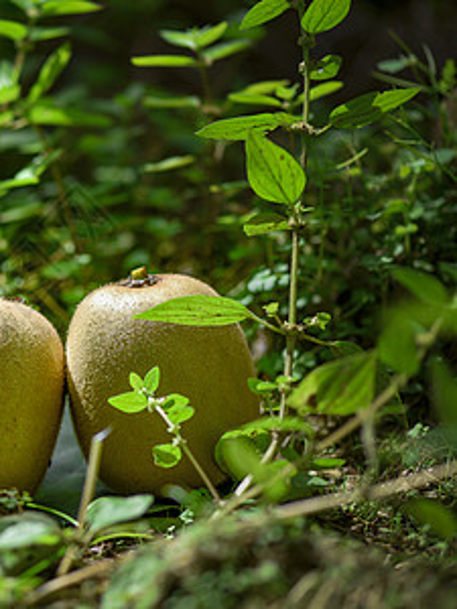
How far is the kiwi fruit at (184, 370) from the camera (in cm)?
79.5
